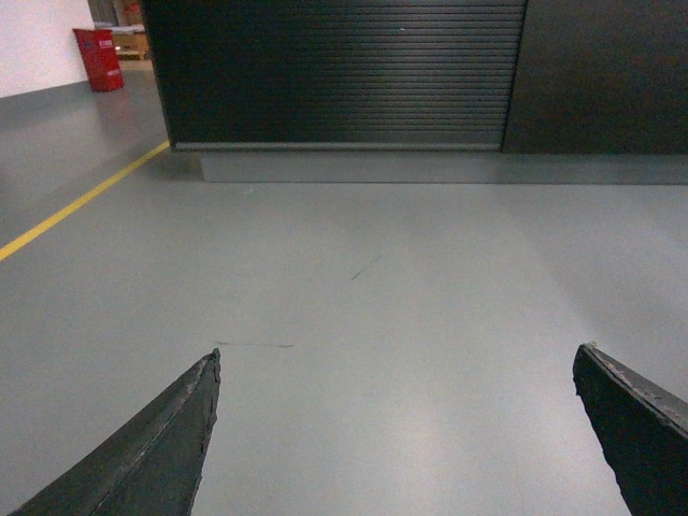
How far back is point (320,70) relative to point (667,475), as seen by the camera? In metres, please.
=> 1.48m.
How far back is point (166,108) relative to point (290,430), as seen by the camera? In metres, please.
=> 0.85m.
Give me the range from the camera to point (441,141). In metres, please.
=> 1.65m.
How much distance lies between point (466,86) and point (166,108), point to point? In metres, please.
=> 1.12m.
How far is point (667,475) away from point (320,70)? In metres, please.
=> 1.66m.
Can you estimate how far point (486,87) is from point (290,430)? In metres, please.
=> 1.35m.
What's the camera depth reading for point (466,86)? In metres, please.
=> 1.55m.
